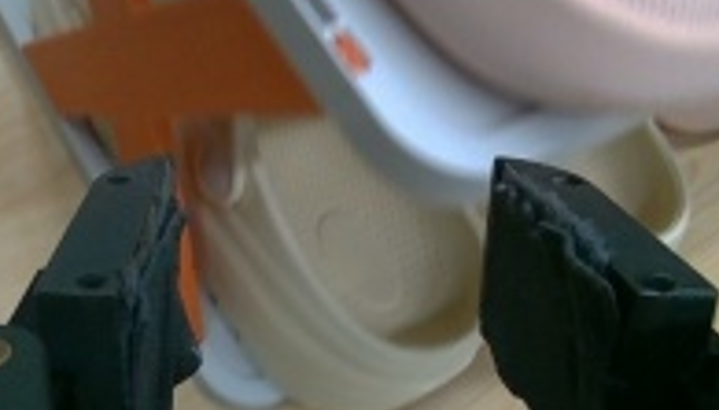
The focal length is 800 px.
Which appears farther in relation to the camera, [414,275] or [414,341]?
[414,275]

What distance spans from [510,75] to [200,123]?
123 mm

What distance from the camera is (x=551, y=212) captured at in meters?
0.096

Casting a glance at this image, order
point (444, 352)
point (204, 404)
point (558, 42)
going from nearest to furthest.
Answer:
point (558, 42) < point (444, 352) < point (204, 404)

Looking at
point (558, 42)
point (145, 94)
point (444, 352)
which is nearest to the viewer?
point (558, 42)

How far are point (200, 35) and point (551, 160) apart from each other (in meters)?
0.093

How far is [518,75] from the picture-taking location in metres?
0.161

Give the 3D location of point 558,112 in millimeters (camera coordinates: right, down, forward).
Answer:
(40, -19, 170)

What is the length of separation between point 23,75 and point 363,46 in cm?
21.9

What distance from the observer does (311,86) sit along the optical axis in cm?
16.3

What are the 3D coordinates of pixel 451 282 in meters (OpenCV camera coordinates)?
(0.031, 0.027, 0.288)

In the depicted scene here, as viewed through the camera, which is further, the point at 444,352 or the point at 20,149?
the point at 20,149

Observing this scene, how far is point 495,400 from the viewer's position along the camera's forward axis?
1.086ft

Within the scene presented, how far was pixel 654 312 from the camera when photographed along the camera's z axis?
3.06 inches

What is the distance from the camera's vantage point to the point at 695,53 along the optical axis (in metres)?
0.161

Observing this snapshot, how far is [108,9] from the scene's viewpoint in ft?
0.765

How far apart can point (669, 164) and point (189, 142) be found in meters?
0.193

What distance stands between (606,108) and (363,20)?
0.052 m

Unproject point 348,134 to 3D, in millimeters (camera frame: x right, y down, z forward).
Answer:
(-3, -14, 159)

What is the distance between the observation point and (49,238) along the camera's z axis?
294mm

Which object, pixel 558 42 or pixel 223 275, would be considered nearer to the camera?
pixel 558 42

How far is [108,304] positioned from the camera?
0.237 ft
